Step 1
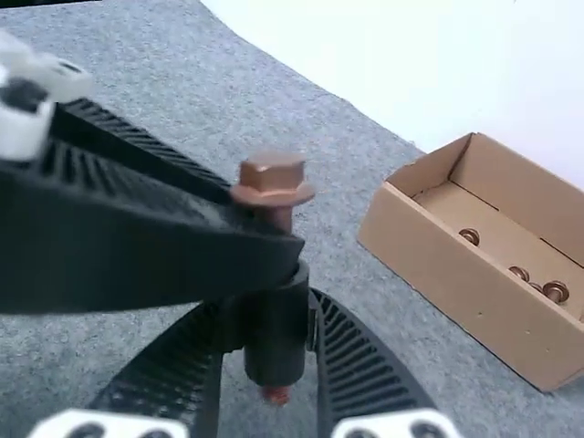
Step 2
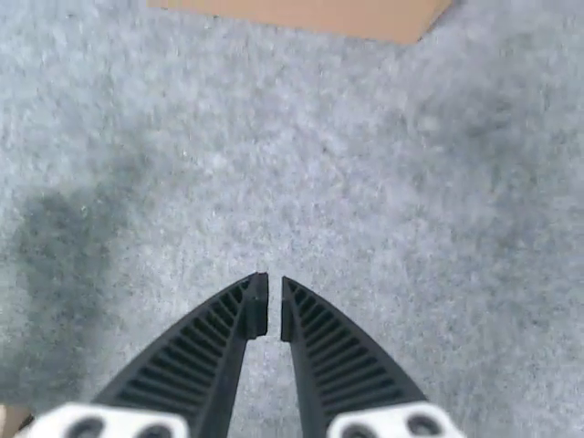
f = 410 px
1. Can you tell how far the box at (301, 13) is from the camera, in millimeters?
262 mm
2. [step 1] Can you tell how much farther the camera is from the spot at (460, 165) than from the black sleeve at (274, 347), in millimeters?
346 mm
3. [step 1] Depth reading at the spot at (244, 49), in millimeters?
620 mm
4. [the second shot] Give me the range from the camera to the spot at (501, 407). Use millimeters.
284 mm
